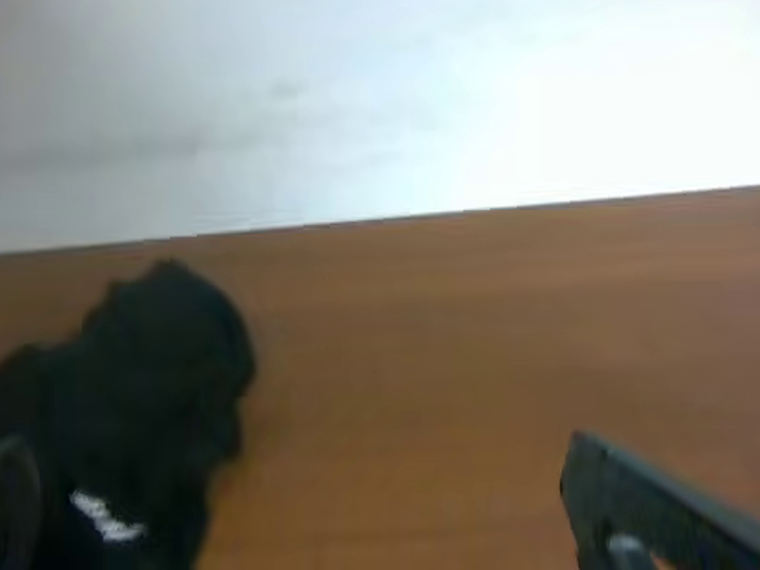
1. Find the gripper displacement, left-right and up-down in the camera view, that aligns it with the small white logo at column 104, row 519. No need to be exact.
Left by 122 mm; down by 206 mm
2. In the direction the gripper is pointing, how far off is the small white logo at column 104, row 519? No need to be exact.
Approx. 155 mm
